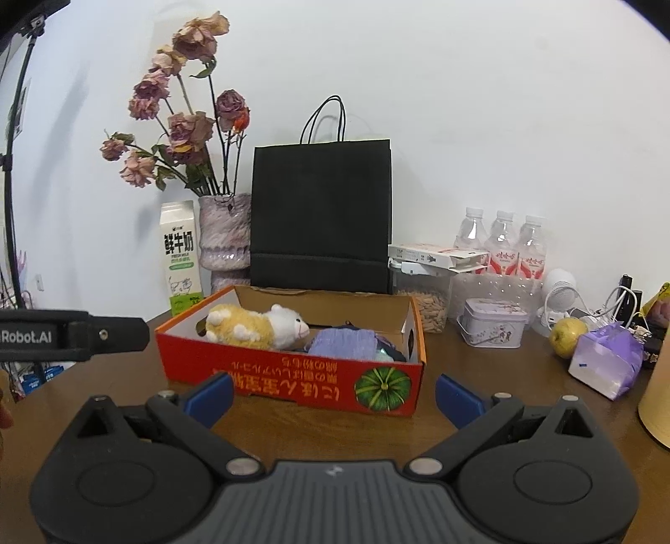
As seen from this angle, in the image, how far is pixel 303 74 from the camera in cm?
52.9

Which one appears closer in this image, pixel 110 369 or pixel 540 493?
pixel 540 493

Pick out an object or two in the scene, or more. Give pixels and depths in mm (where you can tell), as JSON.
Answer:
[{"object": "folded purple cloth", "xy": [343, 342], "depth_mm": 411}, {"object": "red cardboard box", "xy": [293, 373], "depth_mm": 323}, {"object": "purple packet", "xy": [607, 361]}, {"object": "small tin", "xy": [492, 329], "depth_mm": 462}, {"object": "apple", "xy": [568, 336], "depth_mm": 395}]

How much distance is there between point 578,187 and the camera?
462 millimetres

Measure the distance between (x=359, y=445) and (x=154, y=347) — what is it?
374mm

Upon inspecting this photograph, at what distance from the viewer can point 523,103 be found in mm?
441

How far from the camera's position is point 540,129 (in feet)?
1.48

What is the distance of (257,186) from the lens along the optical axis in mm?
520

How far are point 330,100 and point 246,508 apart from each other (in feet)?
2.18

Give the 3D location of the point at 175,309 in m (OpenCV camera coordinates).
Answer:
(-0.327, 0.015, 0.574)

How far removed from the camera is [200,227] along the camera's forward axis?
0.56 meters

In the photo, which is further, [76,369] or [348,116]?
[348,116]

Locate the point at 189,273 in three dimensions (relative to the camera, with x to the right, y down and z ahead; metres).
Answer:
(-0.289, -0.055, 0.566)

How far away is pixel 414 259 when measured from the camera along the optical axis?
1.611 feet

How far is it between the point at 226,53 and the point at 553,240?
85.1 cm

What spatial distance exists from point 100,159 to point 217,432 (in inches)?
37.96

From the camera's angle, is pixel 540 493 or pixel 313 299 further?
pixel 313 299

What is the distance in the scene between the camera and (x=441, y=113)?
498mm
